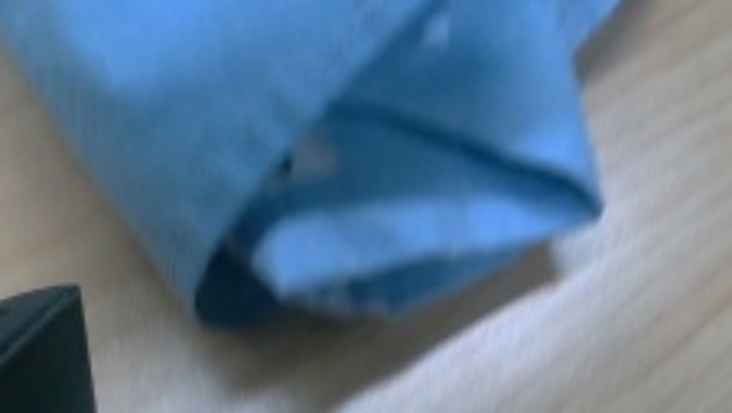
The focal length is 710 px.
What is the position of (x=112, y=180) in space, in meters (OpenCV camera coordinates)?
(-0.041, -0.004, 0.116)

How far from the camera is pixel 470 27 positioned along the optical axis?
0.138 meters

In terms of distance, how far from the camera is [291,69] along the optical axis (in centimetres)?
10.2

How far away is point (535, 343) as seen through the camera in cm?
13.6

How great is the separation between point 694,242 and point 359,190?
8.2 centimetres

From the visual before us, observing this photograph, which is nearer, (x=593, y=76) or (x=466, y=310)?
(x=466, y=310)

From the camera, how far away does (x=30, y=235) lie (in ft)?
0.471

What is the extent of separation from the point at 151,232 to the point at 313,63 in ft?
0.121

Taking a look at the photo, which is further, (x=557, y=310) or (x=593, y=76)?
(x=593, y=76)

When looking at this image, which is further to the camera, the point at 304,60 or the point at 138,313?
the point at 138,313

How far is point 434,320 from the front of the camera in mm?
138

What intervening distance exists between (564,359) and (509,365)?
0.011 metres

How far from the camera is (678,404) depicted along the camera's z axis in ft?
0.429

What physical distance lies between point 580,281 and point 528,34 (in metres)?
0.051

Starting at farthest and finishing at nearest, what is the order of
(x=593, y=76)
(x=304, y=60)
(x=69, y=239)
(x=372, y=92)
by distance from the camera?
1. (x=593, y=76)
2. (x=69, y=239)
3. (x=372, y=92)
4. (x=304, y=60)

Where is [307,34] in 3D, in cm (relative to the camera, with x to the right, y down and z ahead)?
(-0.8, -2.4, 10.3)

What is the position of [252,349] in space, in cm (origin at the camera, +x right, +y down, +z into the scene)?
(-2.2, 2.7, 13.3)

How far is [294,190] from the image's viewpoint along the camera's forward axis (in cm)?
10.9

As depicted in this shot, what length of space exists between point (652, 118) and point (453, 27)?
63 millimetres

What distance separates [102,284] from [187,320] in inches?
0.74

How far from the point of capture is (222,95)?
0.104m

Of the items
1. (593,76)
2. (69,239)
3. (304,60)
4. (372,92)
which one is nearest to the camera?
(304,60)

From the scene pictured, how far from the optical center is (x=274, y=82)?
4.03 inches
